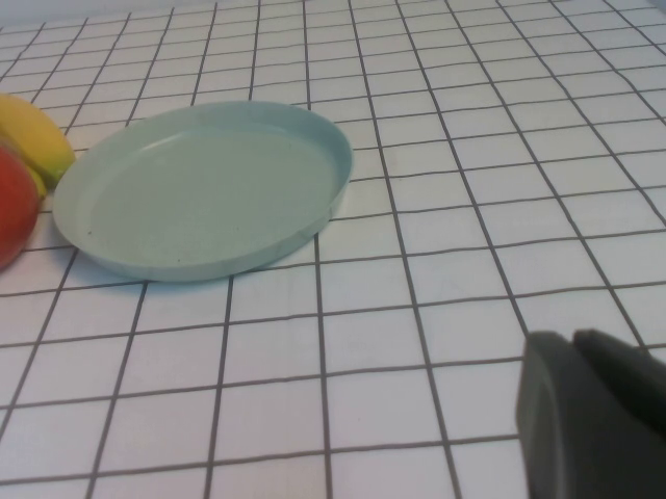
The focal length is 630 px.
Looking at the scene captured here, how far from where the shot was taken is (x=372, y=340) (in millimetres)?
322

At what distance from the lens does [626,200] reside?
396 millimetres

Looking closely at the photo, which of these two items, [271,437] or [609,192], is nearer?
[271,437]

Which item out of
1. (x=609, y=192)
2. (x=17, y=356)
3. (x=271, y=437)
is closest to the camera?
(x=271, y=437)

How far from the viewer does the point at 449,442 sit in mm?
272

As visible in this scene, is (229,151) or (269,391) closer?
(269,391)

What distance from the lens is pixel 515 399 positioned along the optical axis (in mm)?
286

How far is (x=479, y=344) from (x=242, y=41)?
1.609 ft

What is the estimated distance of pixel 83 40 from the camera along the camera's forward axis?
28.78 inches

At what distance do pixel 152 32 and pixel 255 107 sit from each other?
29.9 cm

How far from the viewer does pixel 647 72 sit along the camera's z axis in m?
0.532

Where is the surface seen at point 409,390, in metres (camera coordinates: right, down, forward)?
(0.037, 0.060, 0.296)

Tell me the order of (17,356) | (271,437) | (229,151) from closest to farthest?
1. (271,437)
2. (17,356)
3. (229,151)

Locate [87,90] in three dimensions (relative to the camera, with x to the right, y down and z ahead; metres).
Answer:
(-0.234, -0.166, 0.612)

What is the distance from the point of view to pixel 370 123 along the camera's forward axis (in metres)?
0.509

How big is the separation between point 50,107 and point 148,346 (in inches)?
14.08

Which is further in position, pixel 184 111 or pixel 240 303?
pixel 184 111

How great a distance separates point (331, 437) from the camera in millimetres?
279

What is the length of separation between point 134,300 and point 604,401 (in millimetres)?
313

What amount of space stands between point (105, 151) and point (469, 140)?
26.9 cm

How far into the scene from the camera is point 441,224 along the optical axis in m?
0.395

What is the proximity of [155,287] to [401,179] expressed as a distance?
182mm

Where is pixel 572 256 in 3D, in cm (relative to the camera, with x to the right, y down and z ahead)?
(13.7, -0.4, 35.9)
